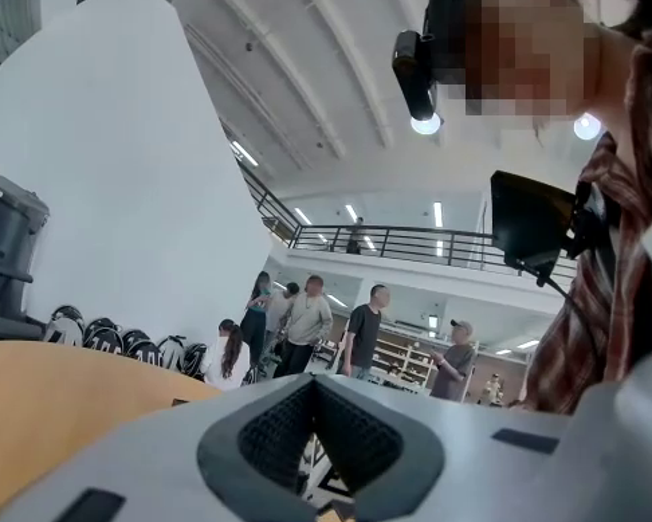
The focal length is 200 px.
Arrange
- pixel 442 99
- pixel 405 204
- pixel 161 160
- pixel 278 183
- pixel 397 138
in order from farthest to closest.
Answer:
pixel 278 183, pixel 405 204, pixel 397 138, pixel 442 99, pixel 161 160

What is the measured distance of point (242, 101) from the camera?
5.03 m

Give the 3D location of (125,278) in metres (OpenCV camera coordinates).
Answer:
(-1.878, 0.143, 1.401)

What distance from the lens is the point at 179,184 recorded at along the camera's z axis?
1.79 m

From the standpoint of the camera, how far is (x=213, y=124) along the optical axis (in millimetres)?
2027

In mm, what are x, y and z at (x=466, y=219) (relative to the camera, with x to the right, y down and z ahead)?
(4380, -1329, 5669)

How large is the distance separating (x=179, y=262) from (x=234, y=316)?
108.3 centimetres

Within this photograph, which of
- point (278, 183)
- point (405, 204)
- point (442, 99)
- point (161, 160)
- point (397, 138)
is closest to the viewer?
point (161, 160)

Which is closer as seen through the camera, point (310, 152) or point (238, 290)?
point (238, 290)

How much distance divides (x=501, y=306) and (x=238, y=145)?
27.946 ft

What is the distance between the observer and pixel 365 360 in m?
2.18

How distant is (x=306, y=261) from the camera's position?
17.201 ft

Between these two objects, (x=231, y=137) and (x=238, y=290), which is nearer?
(x=238, y=290)

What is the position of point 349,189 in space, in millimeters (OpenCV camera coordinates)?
(738, -2211, 6133)

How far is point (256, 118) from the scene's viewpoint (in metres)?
5.55

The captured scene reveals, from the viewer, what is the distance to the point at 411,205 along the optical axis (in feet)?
20.36

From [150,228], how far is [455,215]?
717.5cm

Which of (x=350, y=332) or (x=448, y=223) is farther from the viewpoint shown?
(x=448, y=223)

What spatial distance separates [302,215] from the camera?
8822 millimetres

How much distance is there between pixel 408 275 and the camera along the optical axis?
3.88 m

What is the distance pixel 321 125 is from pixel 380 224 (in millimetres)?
4105

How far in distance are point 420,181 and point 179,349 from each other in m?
6.15

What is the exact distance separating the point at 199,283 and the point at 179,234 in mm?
616
